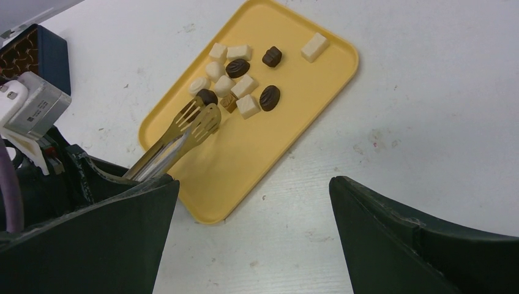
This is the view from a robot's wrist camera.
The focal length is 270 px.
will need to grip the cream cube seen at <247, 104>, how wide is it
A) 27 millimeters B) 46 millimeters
A
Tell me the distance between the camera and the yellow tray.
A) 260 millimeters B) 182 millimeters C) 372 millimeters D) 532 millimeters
C
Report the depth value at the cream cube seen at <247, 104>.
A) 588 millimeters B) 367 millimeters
B
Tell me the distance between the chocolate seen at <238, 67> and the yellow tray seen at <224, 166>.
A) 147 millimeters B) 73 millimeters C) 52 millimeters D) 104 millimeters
A
